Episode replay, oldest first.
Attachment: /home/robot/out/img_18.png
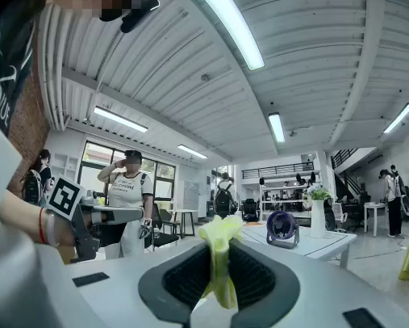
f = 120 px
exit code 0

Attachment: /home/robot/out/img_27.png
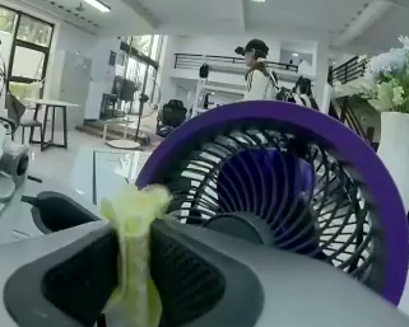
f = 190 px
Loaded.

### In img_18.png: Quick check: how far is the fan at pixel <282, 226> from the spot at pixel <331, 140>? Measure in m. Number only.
4.29

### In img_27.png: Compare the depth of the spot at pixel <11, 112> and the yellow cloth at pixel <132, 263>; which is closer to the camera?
yellow cloth at pixel <132, 263>

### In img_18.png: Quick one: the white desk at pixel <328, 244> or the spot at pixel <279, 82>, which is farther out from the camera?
spot at pixel <279, 82>

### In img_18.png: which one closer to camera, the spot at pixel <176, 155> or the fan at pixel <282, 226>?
fan at pixel <282, 226>

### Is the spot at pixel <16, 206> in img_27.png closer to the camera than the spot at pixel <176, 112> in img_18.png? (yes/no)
Yes

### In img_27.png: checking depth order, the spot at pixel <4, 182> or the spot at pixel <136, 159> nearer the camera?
spot at pixel <4, 182>

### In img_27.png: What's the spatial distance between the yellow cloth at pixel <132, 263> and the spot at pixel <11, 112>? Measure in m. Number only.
2.84

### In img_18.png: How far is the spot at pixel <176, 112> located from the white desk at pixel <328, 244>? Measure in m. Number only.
3.09

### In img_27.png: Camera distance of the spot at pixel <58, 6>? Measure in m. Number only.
2.44

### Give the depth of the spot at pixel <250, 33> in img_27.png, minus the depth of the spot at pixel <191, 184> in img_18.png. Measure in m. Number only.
-1.86

